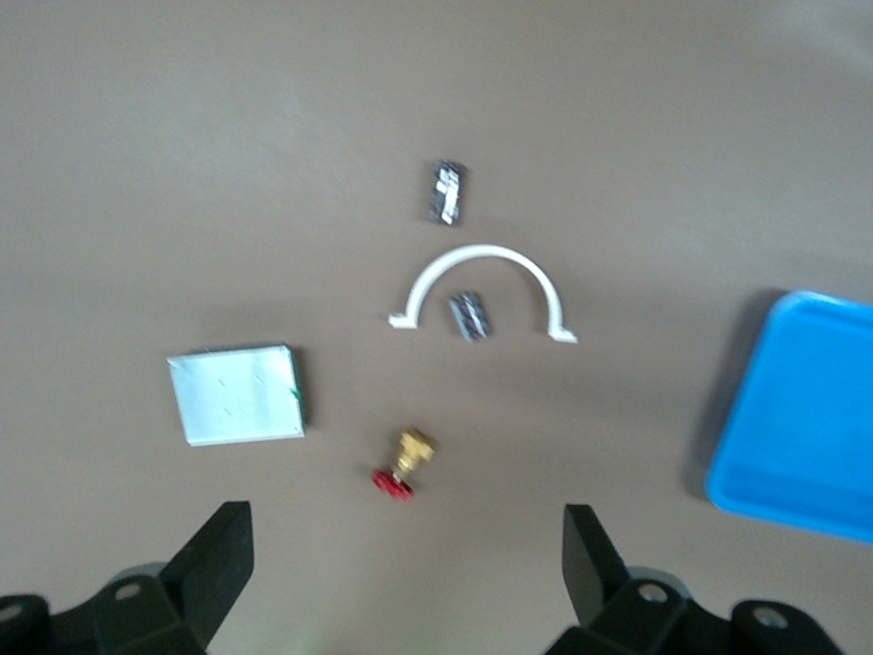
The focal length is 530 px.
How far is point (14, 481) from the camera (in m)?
0.625
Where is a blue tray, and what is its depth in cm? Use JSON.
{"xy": [793, 463], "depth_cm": 62.5}
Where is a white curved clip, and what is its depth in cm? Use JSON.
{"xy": [404, 321], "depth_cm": 56.7}
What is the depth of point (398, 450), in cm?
62.2
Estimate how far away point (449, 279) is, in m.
0.577
